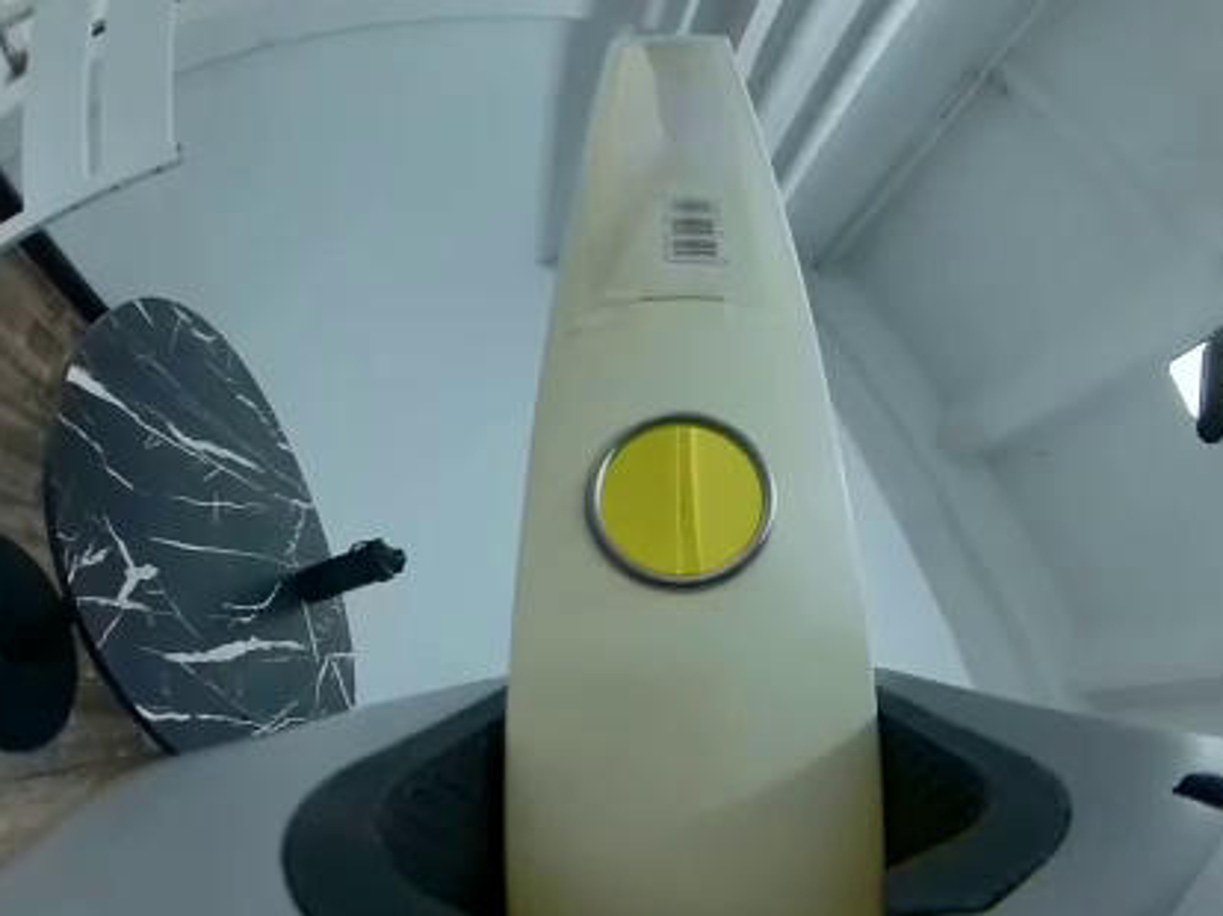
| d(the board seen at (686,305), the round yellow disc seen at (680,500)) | 2.1 inches |
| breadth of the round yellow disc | 1.7 inches |
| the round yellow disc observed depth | 4.0 inches |
